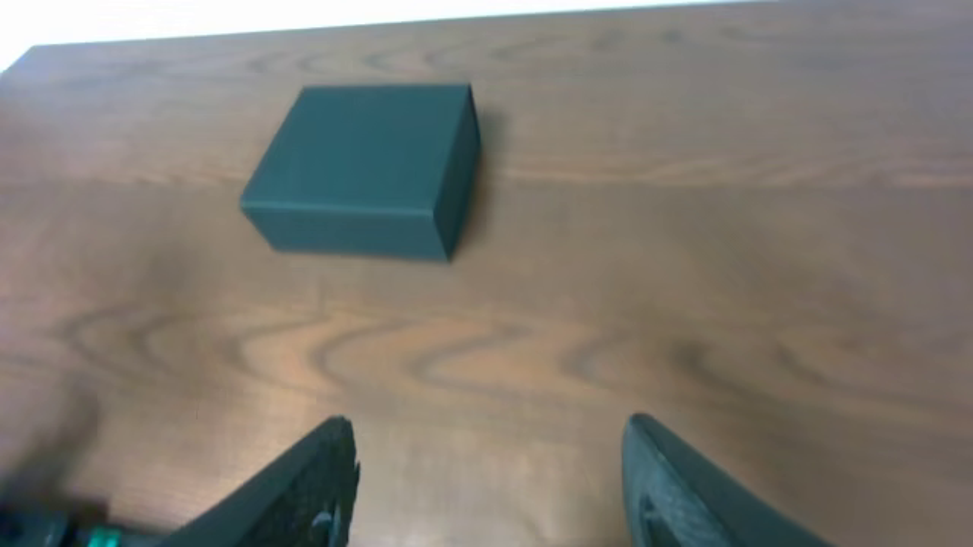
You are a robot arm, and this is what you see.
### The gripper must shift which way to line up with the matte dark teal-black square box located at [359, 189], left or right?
Left

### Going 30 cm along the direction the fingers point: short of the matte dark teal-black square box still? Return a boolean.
True

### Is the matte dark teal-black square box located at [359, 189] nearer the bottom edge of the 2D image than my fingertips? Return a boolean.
False

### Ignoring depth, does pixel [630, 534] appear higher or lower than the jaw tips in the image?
Lower

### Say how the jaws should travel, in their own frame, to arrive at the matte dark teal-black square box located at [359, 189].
11.7 cm left, then 5.0 cm down, then 38.0 cm forward

